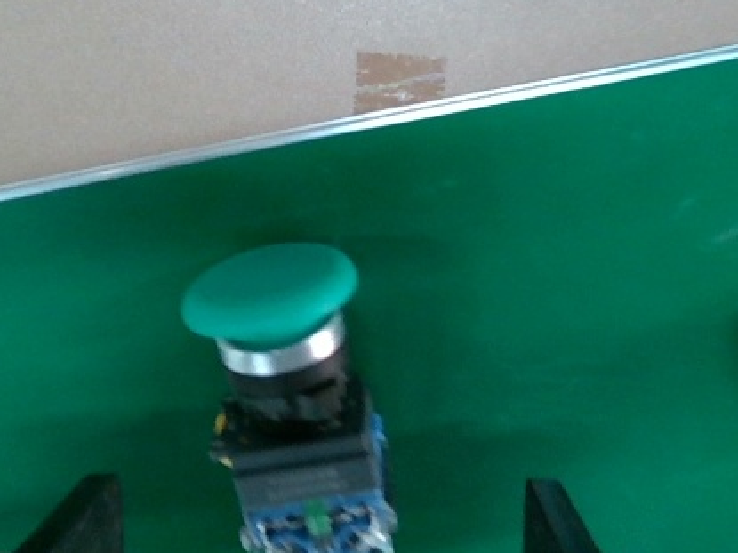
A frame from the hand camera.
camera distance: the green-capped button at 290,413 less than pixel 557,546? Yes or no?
no
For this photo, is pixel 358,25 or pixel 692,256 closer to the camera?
pixel 692,256
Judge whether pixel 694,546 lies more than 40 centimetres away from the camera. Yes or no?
no
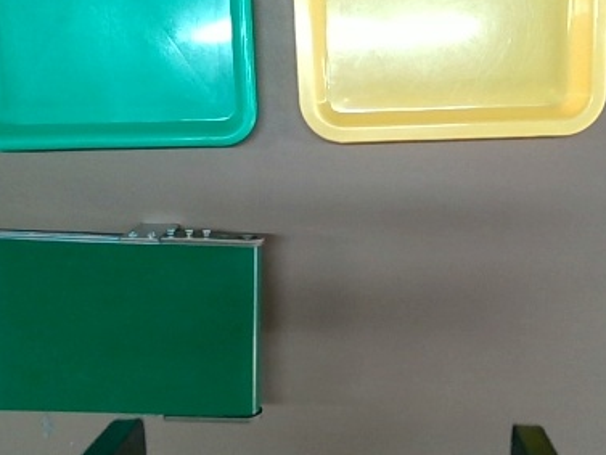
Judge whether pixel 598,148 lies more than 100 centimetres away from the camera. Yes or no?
no
